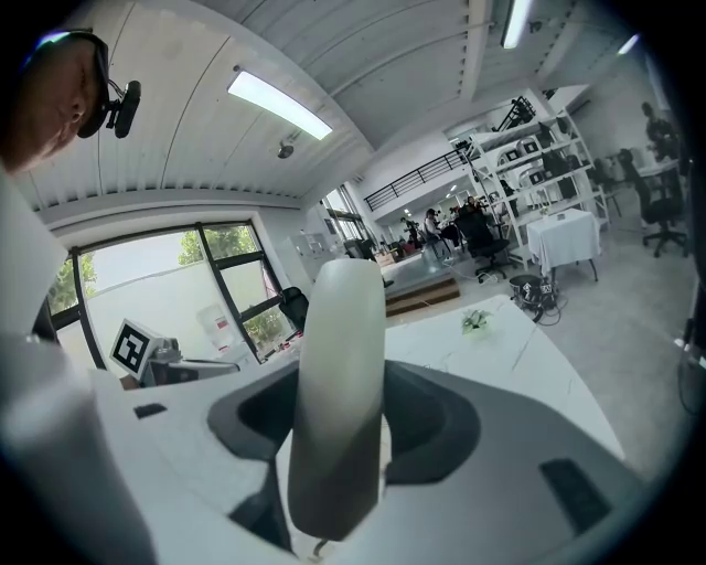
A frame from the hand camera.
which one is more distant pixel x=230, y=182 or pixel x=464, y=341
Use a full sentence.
Seen from the camera, of pixel x=230, y=182 and pixel x=464, y=341 the further one is pixel x=230, y=182.
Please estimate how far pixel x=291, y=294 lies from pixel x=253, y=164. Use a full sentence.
Pixel x=291, y=294 and pixel x=253, y=164 are 188 cm apart.
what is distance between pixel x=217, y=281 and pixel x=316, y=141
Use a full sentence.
Measured in 3D, the distance from pixel x=217, y=281 to pixel x=316, y=141 is 241 cm.
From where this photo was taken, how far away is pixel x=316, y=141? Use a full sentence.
The distance between the lens and pixel x=316, y=141 is 196 cm.
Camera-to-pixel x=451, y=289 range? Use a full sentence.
The z-distance from the camera to pixel x=451, y=289 is 224 cm.
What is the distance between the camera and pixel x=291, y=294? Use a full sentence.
Seen from the camera, pixel x=291, y=294 lies at a depth of 210 cm.
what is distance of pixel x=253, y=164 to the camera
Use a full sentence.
The range from the camera to pixel x=253, y=164 is 184 cm.
